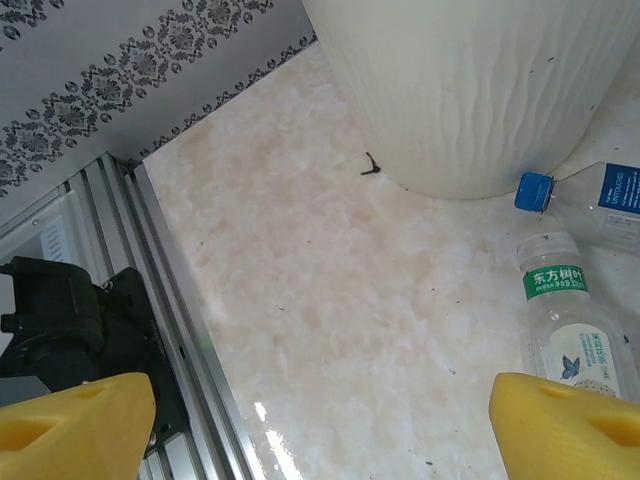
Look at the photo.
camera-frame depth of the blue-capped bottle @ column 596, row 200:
28.5 centimeters
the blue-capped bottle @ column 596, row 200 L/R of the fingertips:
right
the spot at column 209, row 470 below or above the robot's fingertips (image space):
below
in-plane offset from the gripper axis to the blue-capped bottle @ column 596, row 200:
right: 20.3 centimeters, down: 2.3 centimeters
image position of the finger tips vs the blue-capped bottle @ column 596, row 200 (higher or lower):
lower
